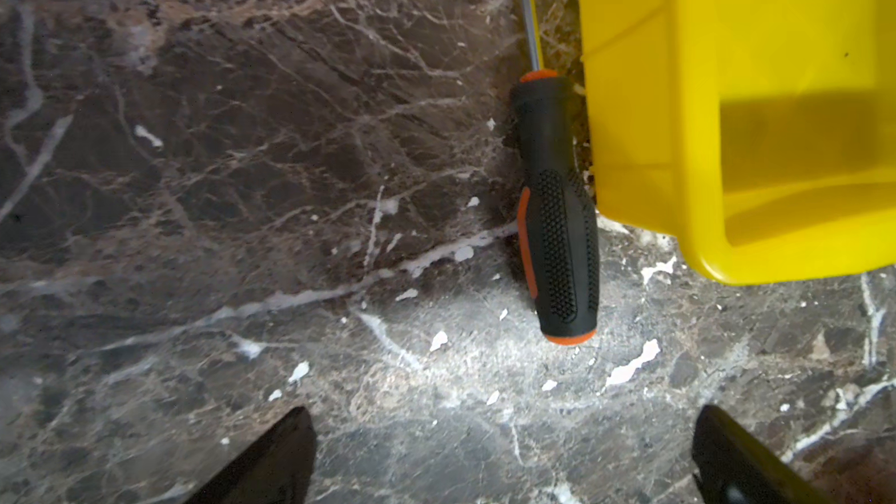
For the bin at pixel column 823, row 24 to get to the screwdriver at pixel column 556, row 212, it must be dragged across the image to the left.
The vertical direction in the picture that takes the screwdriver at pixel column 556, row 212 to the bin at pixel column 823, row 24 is up.
